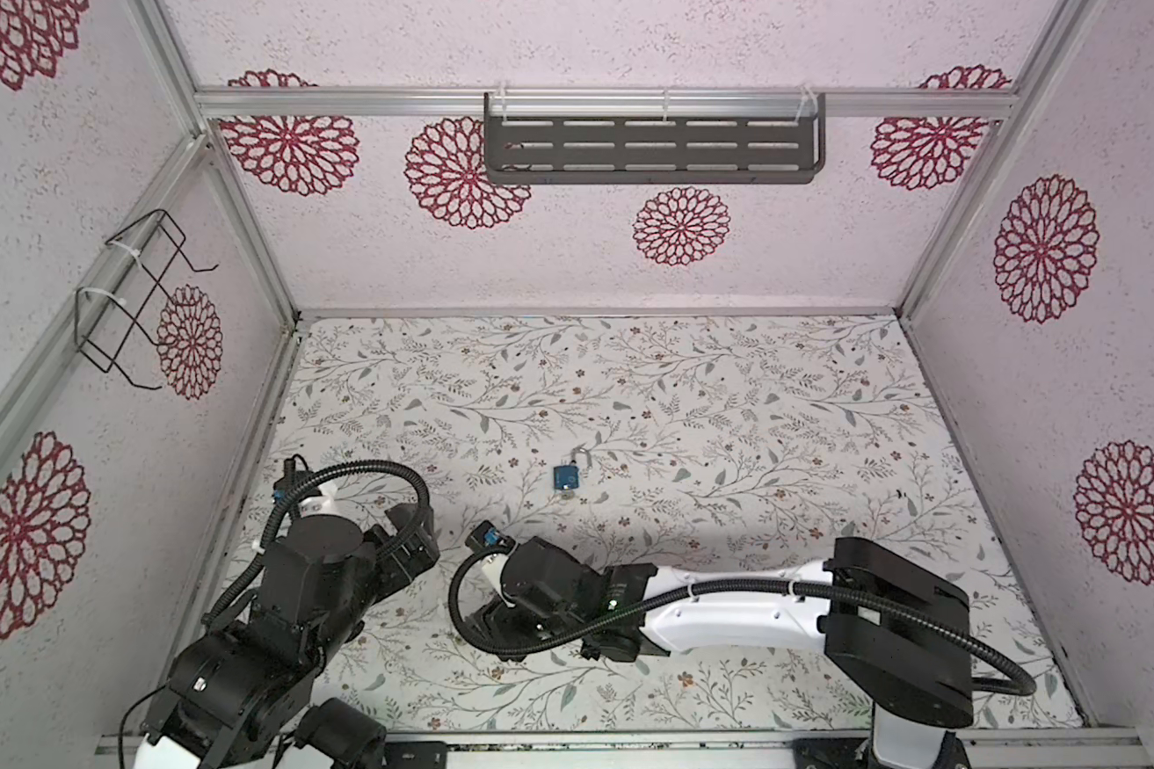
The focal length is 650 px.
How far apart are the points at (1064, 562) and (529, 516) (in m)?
0.743
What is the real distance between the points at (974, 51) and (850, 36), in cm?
18.1
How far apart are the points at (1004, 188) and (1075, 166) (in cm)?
14.7
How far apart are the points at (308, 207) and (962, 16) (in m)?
1.014
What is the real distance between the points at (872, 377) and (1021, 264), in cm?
27.9
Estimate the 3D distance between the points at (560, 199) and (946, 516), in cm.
77.6
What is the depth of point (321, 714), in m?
0.672
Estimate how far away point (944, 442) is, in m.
1.062
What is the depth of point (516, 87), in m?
0.945
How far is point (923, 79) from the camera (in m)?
0.949
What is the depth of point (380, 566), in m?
0.609
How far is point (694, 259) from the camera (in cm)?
120.4
